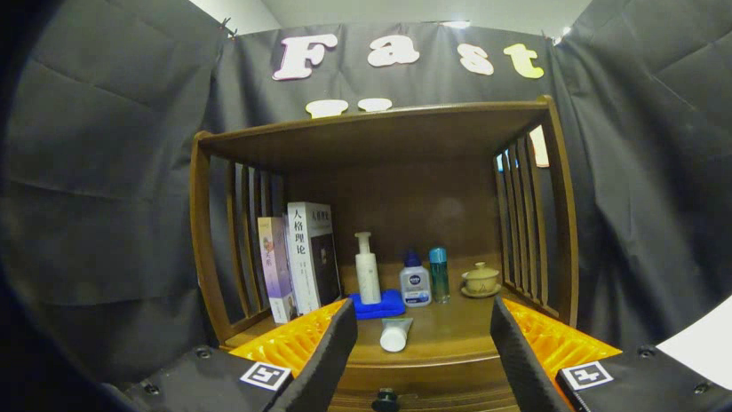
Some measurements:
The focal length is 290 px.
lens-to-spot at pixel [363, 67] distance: 123.2 centimeters.
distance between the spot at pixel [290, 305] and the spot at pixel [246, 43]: 143.8 centimeters.
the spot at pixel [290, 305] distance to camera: 53.2 centimeters.
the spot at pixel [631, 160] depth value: 73.8 centimeters.
